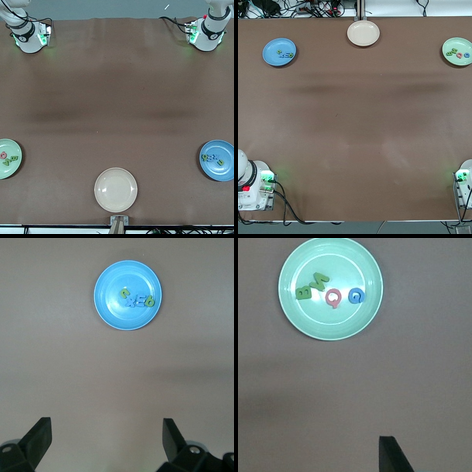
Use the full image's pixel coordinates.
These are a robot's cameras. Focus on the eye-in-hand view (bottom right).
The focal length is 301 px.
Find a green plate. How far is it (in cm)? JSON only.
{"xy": [328, 320], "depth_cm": 58.9}
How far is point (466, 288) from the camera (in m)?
0.587
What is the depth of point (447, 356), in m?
0.592
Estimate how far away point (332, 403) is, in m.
0.598
